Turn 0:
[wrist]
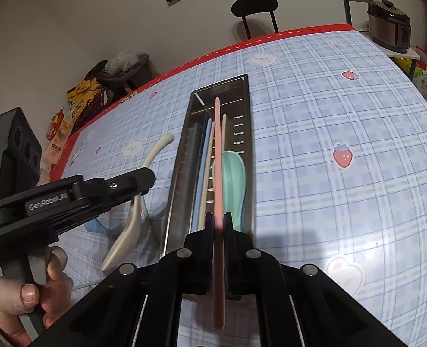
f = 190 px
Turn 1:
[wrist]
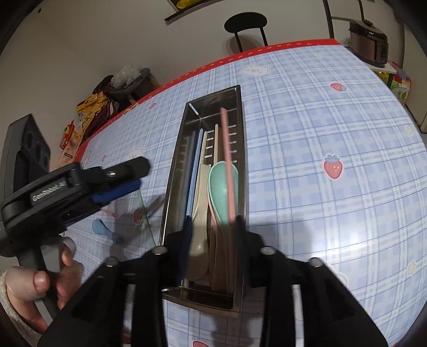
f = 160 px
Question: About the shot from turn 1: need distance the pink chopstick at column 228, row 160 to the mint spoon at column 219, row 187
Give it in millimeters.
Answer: 33 mm

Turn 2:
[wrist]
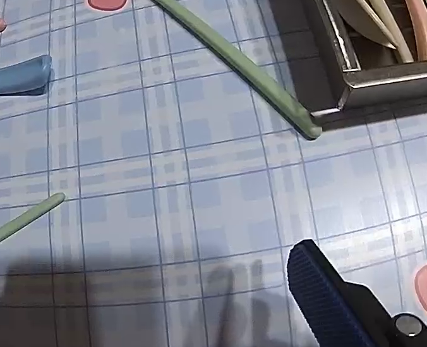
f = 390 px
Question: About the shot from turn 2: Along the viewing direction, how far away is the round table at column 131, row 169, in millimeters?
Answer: 175 mm

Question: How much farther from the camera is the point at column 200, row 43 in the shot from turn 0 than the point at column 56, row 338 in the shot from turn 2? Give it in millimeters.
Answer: 830 mm

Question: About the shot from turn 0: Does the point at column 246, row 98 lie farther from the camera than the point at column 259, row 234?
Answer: yes

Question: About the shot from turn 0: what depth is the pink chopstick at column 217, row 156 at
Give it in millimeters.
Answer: 154 mm

